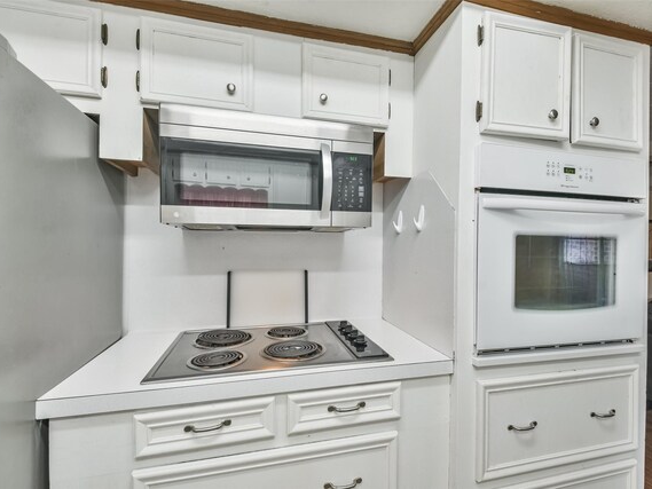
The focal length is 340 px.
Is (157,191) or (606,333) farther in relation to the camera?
(157,191)

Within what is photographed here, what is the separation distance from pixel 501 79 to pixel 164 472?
1.63 metres

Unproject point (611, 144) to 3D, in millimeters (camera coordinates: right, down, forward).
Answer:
(1090, -380, 1269)

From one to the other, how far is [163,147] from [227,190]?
0.84 ft

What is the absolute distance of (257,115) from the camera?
1.30 meters

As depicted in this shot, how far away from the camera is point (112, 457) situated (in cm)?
97

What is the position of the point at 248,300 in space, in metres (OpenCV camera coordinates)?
(-0.37, 0.27, 1.65)

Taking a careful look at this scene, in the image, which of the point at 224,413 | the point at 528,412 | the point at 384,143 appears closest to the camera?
the point at 224,413

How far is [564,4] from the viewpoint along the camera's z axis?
1.18m

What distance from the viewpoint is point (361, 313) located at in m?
1.79

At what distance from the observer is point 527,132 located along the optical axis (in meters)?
1.18

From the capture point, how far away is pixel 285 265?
1699mm

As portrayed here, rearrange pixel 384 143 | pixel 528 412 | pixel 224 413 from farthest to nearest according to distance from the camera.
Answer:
pixel 384 143, pixel 528 412, pixel 224 413

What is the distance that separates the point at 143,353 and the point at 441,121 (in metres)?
1.41

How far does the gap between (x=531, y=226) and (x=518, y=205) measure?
99 millimetres

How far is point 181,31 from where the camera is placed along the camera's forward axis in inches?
50.1

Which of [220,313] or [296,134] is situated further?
[220,313]

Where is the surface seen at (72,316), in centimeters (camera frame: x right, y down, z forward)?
(-80, 23, 110)

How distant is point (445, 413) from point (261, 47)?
155cm

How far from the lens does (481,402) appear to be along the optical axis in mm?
1163

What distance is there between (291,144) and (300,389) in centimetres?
88

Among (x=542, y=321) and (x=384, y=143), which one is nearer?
(x=542, y=321)

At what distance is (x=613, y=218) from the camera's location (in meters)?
1.25
